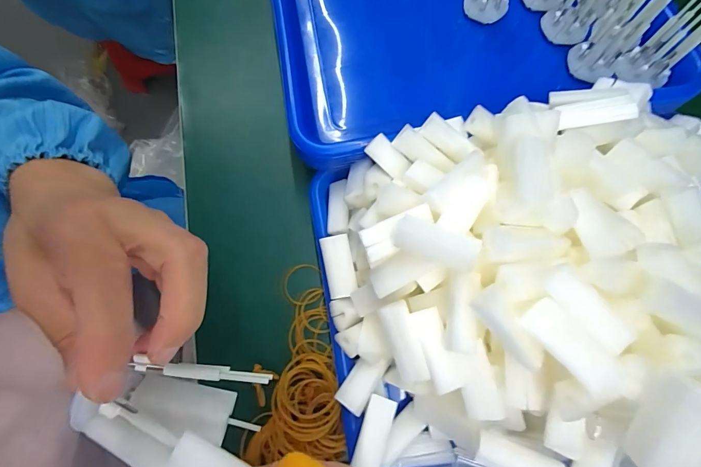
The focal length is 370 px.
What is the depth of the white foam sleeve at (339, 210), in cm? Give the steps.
Opposite edges: (338, 180), (338, 234)
Physical span ≈ 4.2 cm
Span in pixels = 234 - 180 = 54 px
Depth = focal length · physical span / span in pixels = 370 · 4.2 / 54 = 28.8 cm
